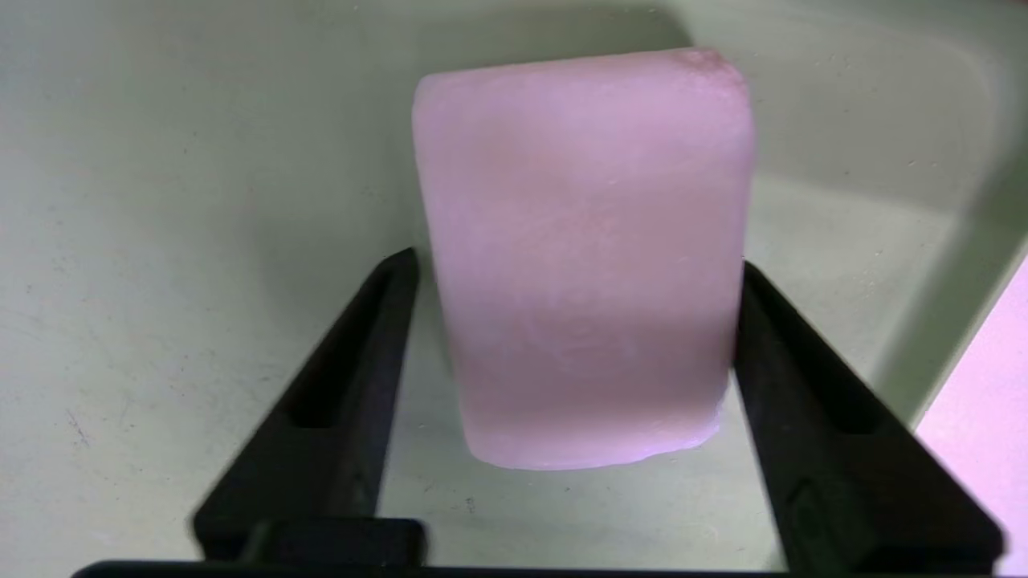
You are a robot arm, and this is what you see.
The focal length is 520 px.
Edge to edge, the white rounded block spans 2.3 in.
